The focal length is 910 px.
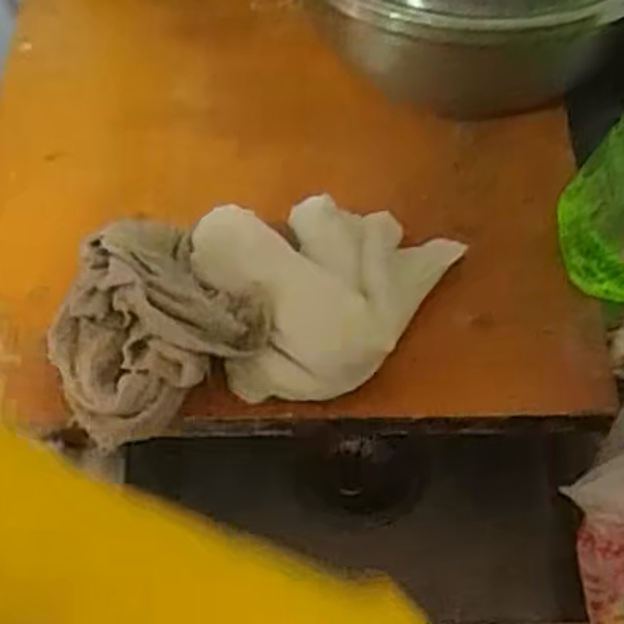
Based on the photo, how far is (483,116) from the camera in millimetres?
737

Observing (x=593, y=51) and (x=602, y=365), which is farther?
(x=593, y=51)

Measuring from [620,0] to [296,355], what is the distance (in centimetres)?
32.2

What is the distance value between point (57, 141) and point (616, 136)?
1.518 ft

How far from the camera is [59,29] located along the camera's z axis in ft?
2.917

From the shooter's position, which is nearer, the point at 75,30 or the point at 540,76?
the point at 540,76

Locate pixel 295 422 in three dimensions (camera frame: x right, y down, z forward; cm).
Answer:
(-1.0, 7.2, 58.1)

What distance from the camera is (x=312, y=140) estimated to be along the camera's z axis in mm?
779

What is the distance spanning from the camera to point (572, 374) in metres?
0.579

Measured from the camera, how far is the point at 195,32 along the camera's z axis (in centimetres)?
80.1

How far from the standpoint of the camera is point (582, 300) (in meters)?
0.622

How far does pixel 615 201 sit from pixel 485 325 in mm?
114

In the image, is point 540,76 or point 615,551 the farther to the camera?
point 540,76

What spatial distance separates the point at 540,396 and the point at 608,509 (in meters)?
0.203

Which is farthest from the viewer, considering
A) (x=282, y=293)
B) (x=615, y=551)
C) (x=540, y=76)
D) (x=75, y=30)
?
(x=75, y=30)

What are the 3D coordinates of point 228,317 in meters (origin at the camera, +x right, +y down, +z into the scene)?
(-0.050, 0.005, 0.553)

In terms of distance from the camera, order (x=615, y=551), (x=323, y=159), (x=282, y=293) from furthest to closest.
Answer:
(x=323, y=159) → (x=282, y=293) → (x=615, y=551)

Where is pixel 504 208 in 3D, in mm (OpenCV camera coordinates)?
(142, -74, 682)

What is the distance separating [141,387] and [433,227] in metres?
0.272

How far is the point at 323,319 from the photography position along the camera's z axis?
55.6 cm

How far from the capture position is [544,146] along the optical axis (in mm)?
696

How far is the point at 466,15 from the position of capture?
24.89 inches

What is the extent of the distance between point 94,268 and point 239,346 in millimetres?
113
